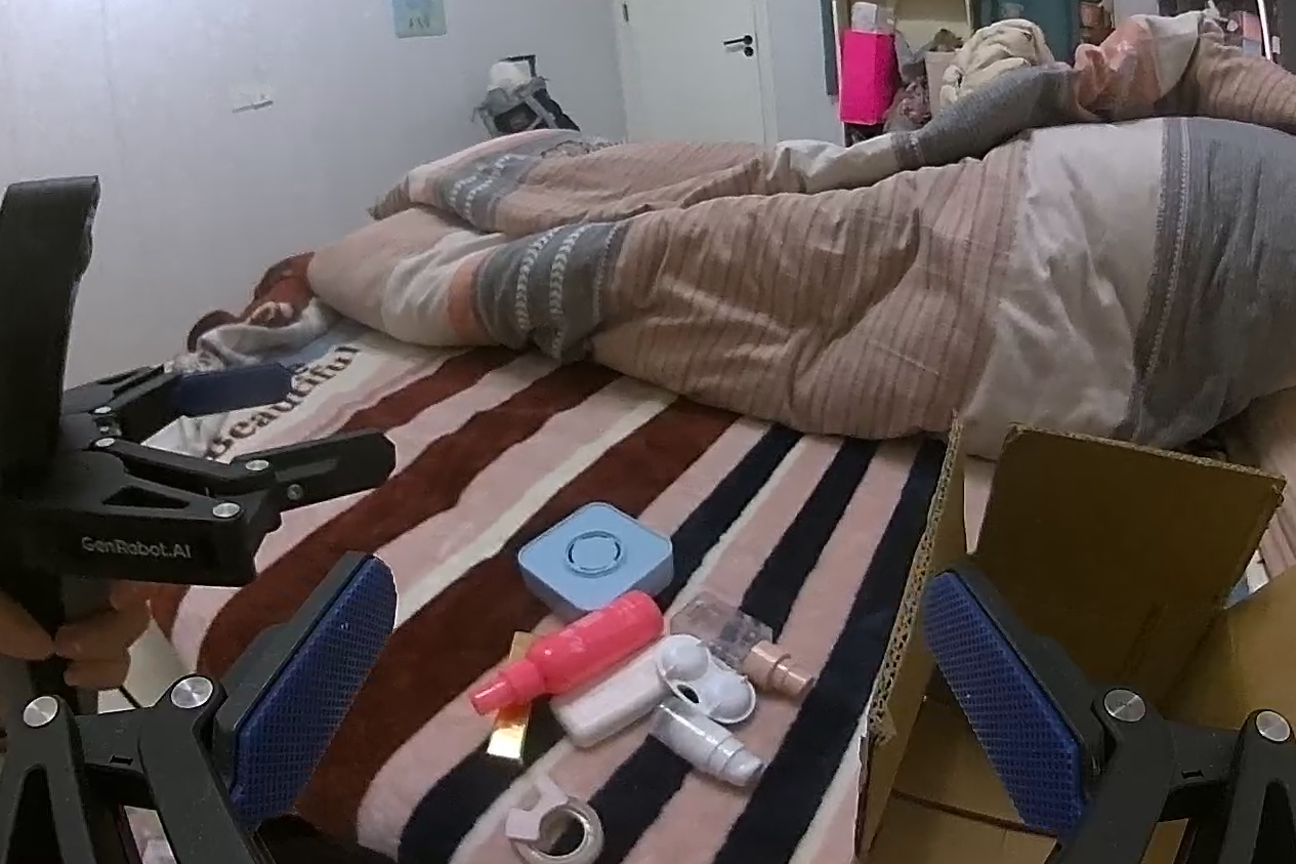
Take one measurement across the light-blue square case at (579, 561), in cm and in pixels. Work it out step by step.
True size ≈ 9.6 cm
Edges: (523, 578), (664, 536)
Apparent size = sqrt((664 - 523)^2 + (578 - 536)^2) = 147 px
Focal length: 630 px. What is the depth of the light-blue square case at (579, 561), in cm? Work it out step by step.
Distance from the camera = focal length * true size / apparent size = 630 * 9.6 / 147 = 41.1 cm
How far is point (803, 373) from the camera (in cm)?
55.0
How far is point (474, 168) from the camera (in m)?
0.84
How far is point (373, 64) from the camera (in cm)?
215.4
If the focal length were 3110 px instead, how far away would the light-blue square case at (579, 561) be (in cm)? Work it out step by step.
Distance from the camera = focal length * true size / apparent size = 3110 * 9.6 / 147 = 203.1 cm
